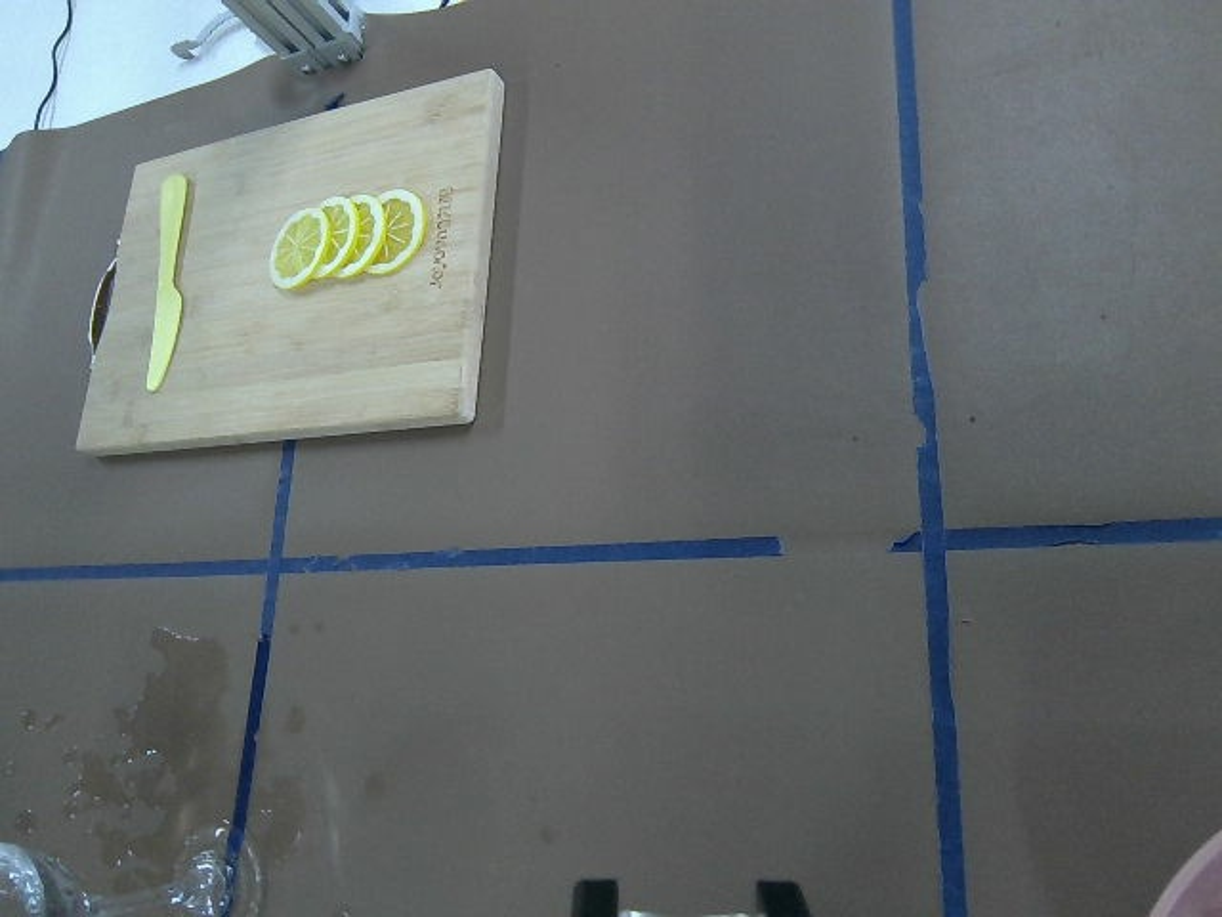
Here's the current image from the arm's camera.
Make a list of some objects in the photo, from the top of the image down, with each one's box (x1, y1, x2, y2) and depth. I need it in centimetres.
1. wooden cutting board: [76, 71, 504, 455], 59.2 cm
2. yellow knife: [147, 174, 189, 392], 66.5 cm
3. lemon slice: [367, 189, 426, 275], 56.8 cm
4. lemon slice: [334, 195, 386, 277], 57.2 cm
5. lemon slice: [313, 197, 359, 279], 57.9 cm
6. lemon slice: [269, 208, 330, 290], 59.4 cm

